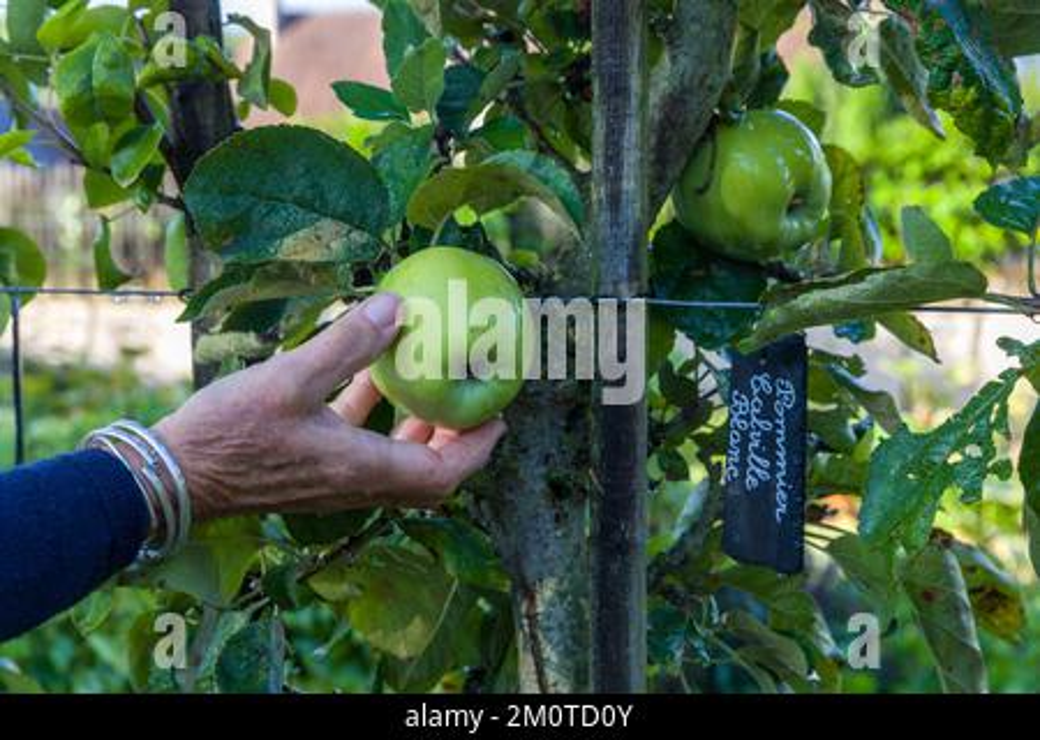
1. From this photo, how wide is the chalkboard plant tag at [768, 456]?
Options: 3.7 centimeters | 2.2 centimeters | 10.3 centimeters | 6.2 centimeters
3.7 centimeters
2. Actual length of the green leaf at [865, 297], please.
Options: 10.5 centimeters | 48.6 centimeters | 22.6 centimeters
10.5 centimeters
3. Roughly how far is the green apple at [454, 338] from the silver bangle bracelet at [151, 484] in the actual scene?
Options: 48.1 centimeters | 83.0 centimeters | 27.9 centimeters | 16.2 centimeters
16.2 centimeters
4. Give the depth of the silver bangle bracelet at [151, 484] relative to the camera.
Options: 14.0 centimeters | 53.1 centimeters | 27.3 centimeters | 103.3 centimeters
103.3 centimeters
